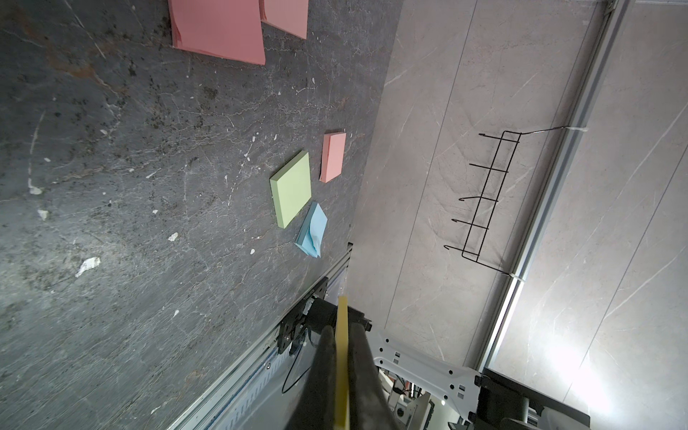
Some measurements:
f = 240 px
Out of point 111,272 and point 276,240, which is closer in? Answer: Point 111,272.
Depth to point 115,212, please. Answer: Approximately 0.151 metres.
i need the depth for point 228,284 Answer: Approximately 0.272 metres.
Between point 468,281 and point 111,272, how far is it? Answer: Approximately 0.782 metres.
